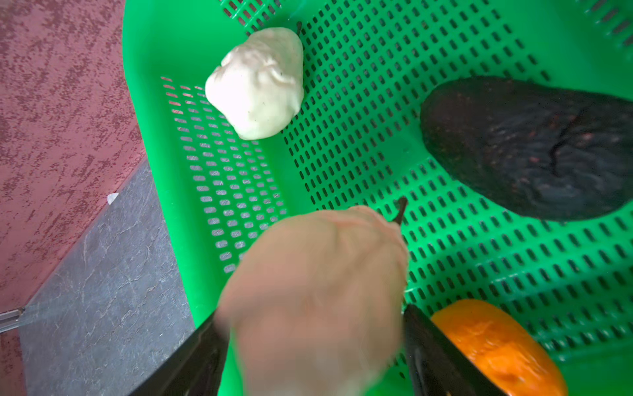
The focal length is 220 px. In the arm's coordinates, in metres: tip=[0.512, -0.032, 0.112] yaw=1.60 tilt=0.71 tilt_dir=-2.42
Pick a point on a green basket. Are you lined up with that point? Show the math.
Green basket: pixel (348, 155)
Spot straight below the gripper: (365, 267)
Offset right in the image ~ -0.012 m
Offset up in the image ~ 0.082 m
Image right, in the arm's axes = (cos(yaw), sin(yaw)) = (cos(1.60), sin(1.60)) = (-0.029, 1.000)
Image up, in the arm's axes = (-sin(yaw), cos(yaw)) = (-1.000, -0.029)
Move = offset right * image right + offset up * image up = -0.012 * (-0.029, 1.000) + 0.082 * (-1.000, -0.029) = (-0.082, -0.014) m
Target = tip + move = (0.512, -0.032) + (-0.082, -0.014) = (0.430, -0.046) m
Distance to move = sqrt((-0.082)**2 + (-0.014)**2) = 0.083 m
Lined up (within 0.02 m)? 0.083 >= 0.02, so no
